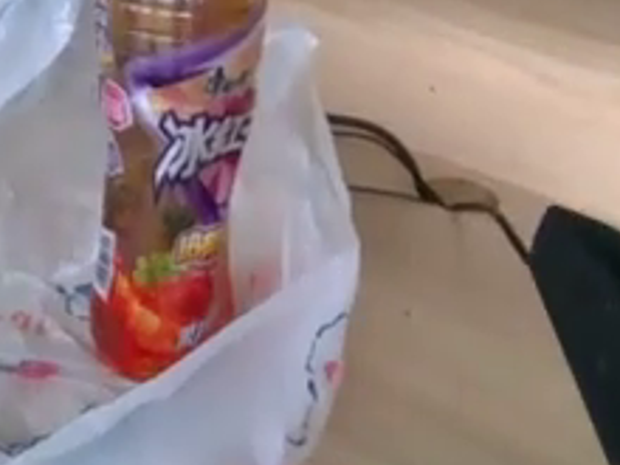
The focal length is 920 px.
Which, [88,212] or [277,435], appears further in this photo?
[88,212]

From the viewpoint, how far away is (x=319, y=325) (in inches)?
14.91

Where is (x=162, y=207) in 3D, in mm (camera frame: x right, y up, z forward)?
(-59, 10, 362)

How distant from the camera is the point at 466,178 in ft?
2.044

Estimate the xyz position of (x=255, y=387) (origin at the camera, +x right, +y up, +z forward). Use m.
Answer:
(-0.022, -0.060, 0.356)

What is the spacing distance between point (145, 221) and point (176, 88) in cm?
6.0

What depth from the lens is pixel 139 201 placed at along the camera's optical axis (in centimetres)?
36.4

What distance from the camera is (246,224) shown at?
16.69 inches

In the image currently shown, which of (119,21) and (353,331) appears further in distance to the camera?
(353,331)

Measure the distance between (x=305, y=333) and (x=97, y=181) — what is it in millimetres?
224

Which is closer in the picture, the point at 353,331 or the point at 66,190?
the point at 353,331

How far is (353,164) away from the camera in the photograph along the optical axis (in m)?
0.625

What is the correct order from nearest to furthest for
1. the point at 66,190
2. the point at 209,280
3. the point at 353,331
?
the point at 209,280, the point at 353,331, the point at 66,190

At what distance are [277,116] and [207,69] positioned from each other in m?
0.133

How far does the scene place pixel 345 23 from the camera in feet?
2.139

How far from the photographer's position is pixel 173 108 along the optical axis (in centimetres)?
33.7

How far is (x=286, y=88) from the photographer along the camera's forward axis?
0.477m

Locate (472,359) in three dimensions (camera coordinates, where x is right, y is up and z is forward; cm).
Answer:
(7.2, -6.0, 45.5)

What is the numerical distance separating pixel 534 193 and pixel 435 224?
83mm

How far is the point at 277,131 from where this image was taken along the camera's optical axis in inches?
18.08

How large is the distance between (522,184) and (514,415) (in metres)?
0.226

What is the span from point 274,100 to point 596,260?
1.210 feet

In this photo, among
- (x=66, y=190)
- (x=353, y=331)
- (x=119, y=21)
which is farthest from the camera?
(x=66, y=190)
